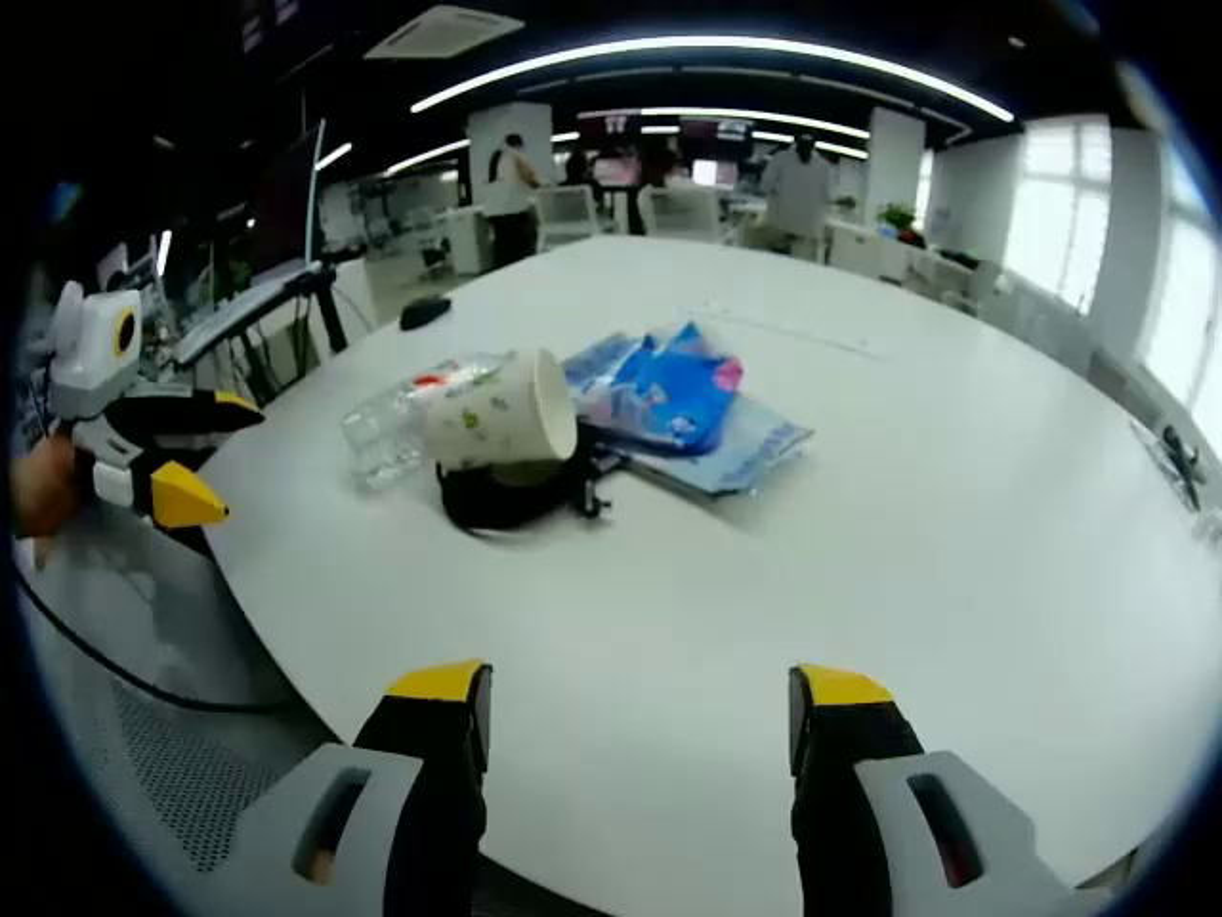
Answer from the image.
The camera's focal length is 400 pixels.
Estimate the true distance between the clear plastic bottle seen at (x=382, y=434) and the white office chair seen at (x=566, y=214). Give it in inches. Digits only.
109.9
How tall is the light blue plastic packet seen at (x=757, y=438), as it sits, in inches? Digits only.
0.8
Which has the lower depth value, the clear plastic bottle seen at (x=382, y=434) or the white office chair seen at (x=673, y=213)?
clear plastic bottle
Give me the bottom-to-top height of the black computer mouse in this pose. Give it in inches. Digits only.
1.2
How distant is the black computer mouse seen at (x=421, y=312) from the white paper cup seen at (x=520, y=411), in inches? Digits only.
17.6
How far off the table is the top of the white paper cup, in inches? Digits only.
3.3
